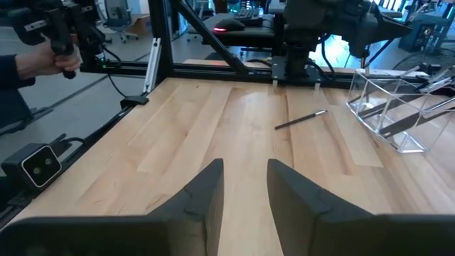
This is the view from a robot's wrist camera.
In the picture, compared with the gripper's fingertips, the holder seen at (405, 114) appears higher.
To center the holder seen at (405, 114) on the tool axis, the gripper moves 29.6 centimeters right and 5.7 centimeters down.
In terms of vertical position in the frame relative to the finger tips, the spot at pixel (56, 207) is further down.
